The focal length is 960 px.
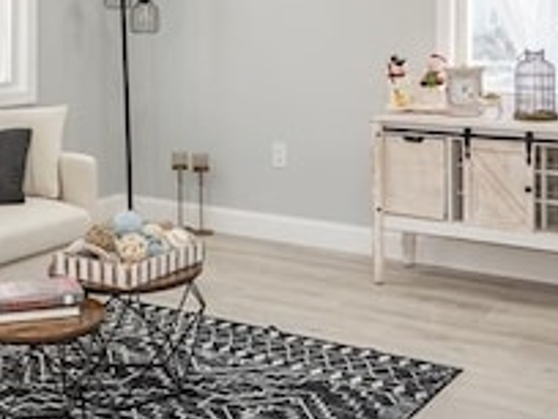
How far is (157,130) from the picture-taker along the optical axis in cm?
600

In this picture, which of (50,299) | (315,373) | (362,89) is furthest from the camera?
(362,89)

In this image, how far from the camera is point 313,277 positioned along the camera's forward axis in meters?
4.89

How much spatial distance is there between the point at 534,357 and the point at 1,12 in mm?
3274

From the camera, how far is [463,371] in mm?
3646

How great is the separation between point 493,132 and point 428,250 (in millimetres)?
991

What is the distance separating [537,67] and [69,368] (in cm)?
251

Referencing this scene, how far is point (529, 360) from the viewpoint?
3.78m

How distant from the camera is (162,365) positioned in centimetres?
355

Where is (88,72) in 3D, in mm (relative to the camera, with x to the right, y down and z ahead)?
(-1173, -843, 5819)

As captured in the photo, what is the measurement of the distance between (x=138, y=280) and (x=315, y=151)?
8.13 ft

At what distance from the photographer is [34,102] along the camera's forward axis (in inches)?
214

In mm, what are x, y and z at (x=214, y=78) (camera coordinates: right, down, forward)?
(-391, -792, 5730)

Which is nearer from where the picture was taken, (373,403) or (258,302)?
(373,403)

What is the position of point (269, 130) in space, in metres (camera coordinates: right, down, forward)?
(-0.06, -0.47, 5.59)

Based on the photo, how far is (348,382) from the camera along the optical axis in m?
3.48

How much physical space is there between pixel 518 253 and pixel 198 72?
2.15 meters

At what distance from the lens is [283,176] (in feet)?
18.3

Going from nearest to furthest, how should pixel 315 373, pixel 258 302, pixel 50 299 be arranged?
pixel 50 299
pixel 315 373
pixel 258 302

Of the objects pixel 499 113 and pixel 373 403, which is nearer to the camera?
pixel 373 403

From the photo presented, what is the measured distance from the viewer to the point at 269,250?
5445 mm

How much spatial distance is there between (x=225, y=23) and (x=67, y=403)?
9.88ft

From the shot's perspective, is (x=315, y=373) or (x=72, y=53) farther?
(x=72, y=53)
